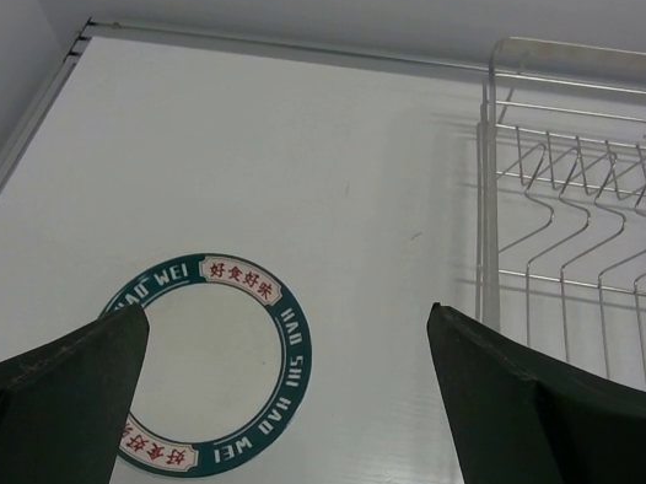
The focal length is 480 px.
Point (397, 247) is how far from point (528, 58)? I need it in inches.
8.2
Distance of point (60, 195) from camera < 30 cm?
nope
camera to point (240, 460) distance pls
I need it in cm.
34.0
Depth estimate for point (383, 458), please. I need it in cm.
34.9
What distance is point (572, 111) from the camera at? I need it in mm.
543
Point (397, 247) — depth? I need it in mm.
446
